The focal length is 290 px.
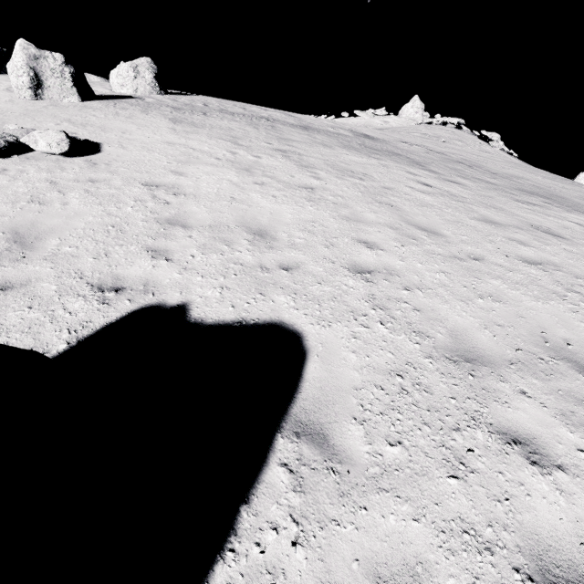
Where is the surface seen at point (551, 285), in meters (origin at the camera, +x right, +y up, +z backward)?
(5.12, 0.13, -5.75)

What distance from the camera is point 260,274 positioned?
5023 mm

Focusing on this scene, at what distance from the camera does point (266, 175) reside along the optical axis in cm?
902

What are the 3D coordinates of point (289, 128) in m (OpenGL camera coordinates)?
(-0.12, 8.90, -15.87)

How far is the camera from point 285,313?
432 centimetres

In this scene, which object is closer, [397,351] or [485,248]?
[397,351]

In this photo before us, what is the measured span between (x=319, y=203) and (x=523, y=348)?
17.5 feet

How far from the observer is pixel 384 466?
2.82 metres

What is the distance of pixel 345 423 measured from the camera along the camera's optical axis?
3111 mm

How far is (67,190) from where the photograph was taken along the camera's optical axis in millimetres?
6844

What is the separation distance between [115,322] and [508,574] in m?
4.74

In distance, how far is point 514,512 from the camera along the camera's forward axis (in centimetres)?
262

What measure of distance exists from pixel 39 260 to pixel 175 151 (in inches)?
263

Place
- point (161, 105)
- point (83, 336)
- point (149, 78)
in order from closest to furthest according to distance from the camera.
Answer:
point (83, 336), point (161, 105), point (149, 78)

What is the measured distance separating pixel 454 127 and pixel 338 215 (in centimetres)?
3586

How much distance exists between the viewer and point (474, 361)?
395 cm

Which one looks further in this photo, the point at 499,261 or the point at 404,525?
the point at 499,261

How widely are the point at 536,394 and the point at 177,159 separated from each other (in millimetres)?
10404

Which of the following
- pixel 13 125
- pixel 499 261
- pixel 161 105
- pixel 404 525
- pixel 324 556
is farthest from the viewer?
pixel 161 105

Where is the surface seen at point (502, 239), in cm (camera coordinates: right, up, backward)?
(523, 131, -727)

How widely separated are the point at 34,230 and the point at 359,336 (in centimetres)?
615

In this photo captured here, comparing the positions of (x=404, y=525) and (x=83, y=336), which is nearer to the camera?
(x=404, y=525)

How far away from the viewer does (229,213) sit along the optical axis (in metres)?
6.73
